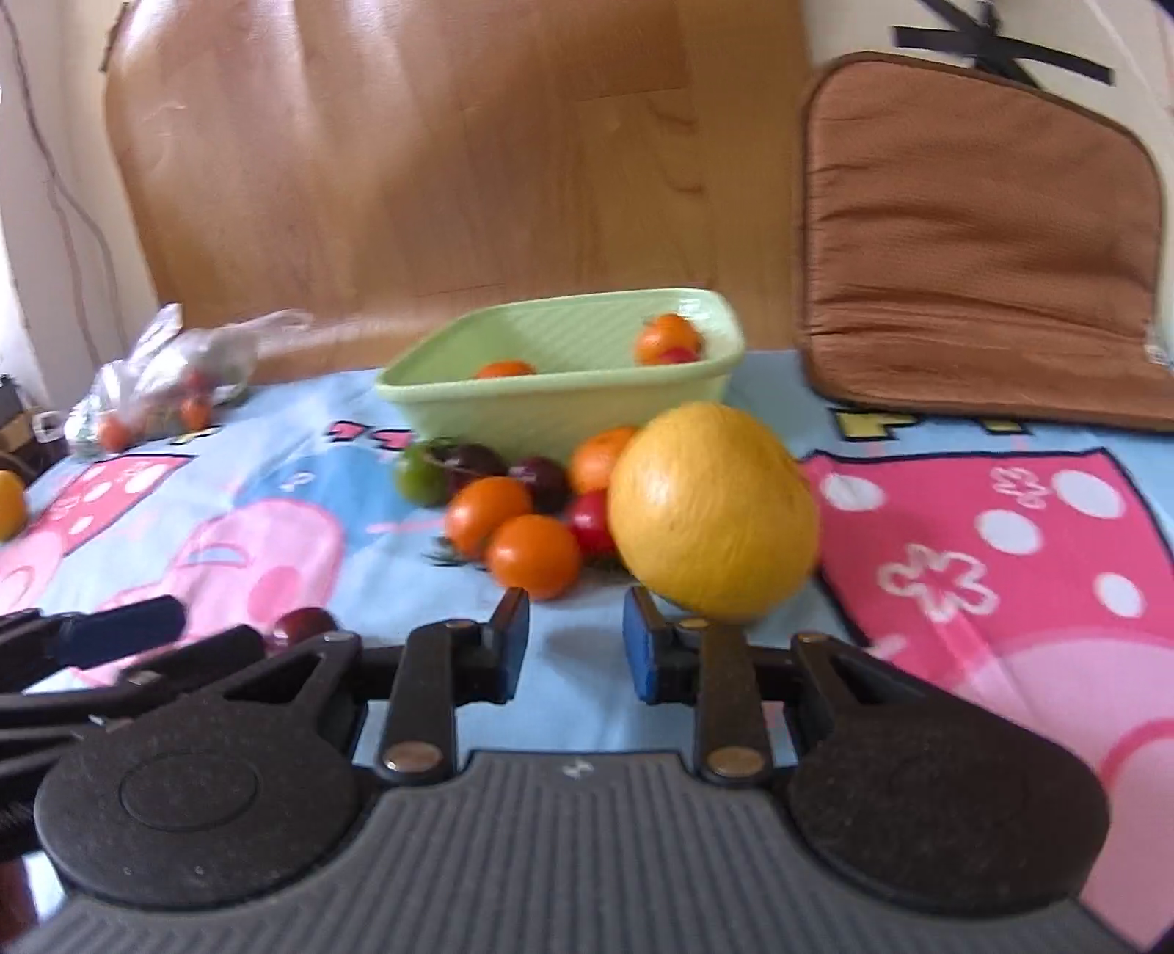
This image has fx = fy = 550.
Operator: Depth comparison between the red tomato @ (588, 511) and the large yellow fruit @ (711, 508): which is farther?
A) the large yellow fruit B) the red tomato
Robot: B
Operator: What's the depth of the pale green basket in this frame?
A) 21.3 cm B) 12.9 cm C) 7.7 cm D) 4.7 cm
Robot: A
Operator: Width across the large yellow fruit @ (711, 508), please.
A) 8.6 cm B) 3.6 cm C) 5.6 cm D) 13.1 cm
Robot: C
